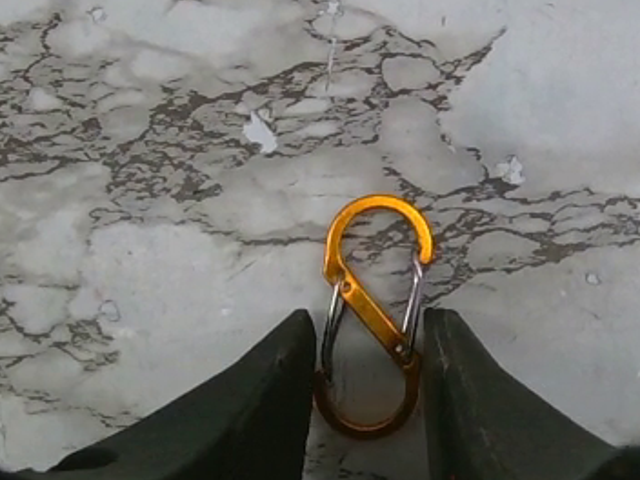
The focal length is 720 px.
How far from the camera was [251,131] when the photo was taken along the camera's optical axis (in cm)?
15.9

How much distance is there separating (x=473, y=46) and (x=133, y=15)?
0.250ft

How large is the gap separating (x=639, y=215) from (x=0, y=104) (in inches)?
5.62

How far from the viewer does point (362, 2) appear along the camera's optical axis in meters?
0.158

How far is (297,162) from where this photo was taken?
157 millimetres

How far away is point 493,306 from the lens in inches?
5.91

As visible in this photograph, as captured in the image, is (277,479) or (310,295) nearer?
(277,479)

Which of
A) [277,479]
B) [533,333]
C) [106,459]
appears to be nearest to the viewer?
[106,459]

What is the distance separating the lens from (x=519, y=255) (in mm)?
150

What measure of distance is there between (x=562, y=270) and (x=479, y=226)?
2.0cm

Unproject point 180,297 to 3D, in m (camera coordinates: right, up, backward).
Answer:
(-0.029, -0.012, -0.158)

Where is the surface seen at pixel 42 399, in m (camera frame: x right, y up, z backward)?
(-0.059, -0.034, -0.160)

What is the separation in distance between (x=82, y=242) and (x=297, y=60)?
61 millimetres

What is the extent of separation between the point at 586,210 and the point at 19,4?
13.4cm

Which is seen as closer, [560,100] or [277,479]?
[277,479]

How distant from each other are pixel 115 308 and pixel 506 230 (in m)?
0.086

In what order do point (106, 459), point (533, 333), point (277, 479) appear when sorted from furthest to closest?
point (533, 333) → point (277, 479) → point (106, 459)

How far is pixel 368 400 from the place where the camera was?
152mm

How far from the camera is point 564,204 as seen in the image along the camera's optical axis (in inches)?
5.89

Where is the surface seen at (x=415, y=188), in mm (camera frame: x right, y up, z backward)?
(21, 11, -154)

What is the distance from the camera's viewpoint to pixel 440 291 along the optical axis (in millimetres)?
152

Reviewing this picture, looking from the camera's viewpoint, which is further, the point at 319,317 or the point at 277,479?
the point at 319,317

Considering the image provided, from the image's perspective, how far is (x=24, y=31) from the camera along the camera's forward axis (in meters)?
0.167
